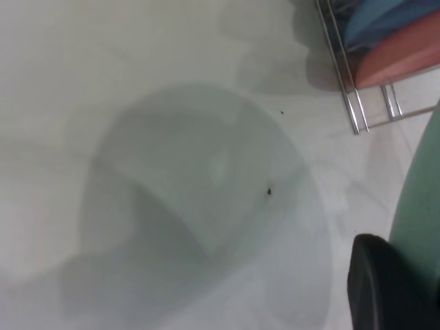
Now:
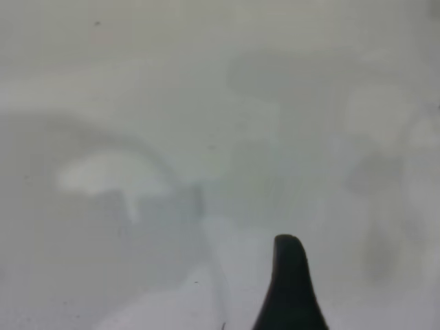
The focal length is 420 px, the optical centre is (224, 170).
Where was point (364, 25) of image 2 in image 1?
[151, 93]
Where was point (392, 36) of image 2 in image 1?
[192, 105]
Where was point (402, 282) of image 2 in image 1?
out of view
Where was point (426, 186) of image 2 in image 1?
[266, 289]
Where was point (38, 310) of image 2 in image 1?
out of view
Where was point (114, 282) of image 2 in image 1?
out of view
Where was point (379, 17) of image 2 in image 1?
[171, 82]
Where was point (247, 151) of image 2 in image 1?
out of view
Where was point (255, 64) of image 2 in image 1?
out of view
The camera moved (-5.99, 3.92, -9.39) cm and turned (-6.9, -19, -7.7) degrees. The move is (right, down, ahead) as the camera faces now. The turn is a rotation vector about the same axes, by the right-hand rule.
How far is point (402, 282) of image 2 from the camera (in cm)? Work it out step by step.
Match in image 1: out of view, so can't triangulate
Estimated depth: about 33.9 cm
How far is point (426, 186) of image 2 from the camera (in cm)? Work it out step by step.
Match in image 1: (266, 289)
Lens distortion: small
With the camera's turn undone = (266, 289) rotated by (6.9, 19, 7.7) degrees = (399, 258)
Shift in y = 258 - 186 = 72 px
Pixels from centre = 258 - 170 = 88 px
Depth = (focal length * move down - pixels from centre * move ahead) / shift = (420 * 3.92 - 88 * (-9.39)) / 72 = (1646.4 - (-826.32)) / 72 = 2472.72 / 72 = 34.3 cm
